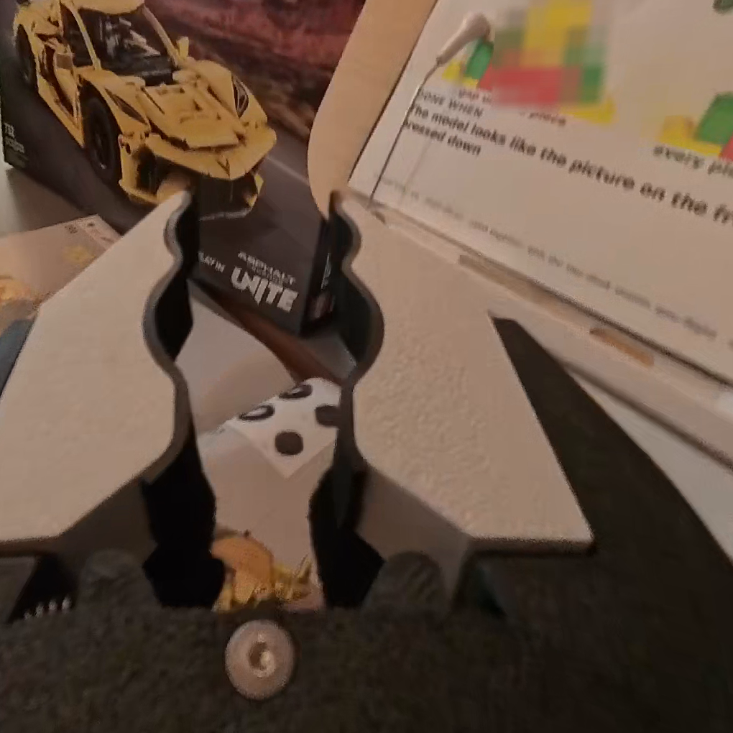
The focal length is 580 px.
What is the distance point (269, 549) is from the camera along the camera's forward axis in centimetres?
25.4

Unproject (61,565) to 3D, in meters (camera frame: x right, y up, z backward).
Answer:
(-0.034, -0.021, -0.063)

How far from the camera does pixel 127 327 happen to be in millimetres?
87

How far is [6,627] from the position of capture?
55 mm

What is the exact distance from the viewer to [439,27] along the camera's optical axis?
232 mm

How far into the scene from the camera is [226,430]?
0.28m

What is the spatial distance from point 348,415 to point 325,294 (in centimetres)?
30.7

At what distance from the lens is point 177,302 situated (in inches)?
3.84

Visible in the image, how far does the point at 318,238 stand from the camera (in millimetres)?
340

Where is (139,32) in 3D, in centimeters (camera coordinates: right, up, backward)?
(-15.6, 22.7, -33.9)

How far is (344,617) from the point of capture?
5.8cm

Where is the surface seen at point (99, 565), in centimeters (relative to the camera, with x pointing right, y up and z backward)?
(-2.8, -2.0, -6.1)

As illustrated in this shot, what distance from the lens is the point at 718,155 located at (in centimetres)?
18.5
